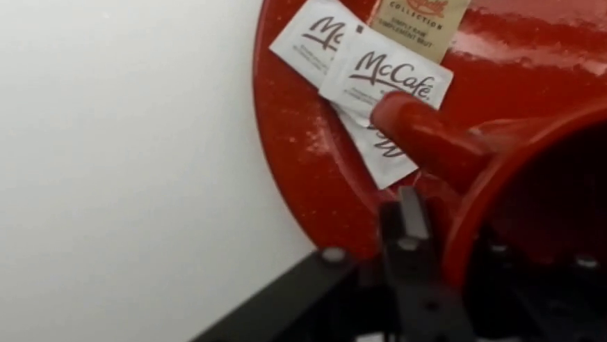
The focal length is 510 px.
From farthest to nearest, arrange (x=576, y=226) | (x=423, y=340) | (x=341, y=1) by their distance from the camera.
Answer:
(x=341, y=1)
(x=576, y=226)
(x=423, y=340)

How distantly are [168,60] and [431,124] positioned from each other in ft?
0.555

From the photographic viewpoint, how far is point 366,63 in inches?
10.16

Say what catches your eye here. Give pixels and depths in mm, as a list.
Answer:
- red plate (293, 154): 261 mm
- tan packet (423, 9): 263 mm

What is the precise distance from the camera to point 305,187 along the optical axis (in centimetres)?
26.3

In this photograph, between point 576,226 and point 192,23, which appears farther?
point 192,23

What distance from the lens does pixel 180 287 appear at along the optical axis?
0.946 feet

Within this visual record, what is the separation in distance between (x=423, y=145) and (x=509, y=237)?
0.069m

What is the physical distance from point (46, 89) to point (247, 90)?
0.348 feet

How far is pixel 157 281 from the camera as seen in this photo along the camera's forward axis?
28.8cm

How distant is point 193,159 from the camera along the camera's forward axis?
0.280m

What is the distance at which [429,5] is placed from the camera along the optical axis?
0.263m

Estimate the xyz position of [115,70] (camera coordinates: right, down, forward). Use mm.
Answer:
(-99, -54, 276)

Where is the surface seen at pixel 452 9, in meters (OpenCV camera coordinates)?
(0.078, -0.084, 0.263)

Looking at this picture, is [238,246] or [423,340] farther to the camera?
[238,246]

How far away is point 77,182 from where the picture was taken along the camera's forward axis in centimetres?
28.3

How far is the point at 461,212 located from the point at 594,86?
7.53 inches

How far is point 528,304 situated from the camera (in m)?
0.098
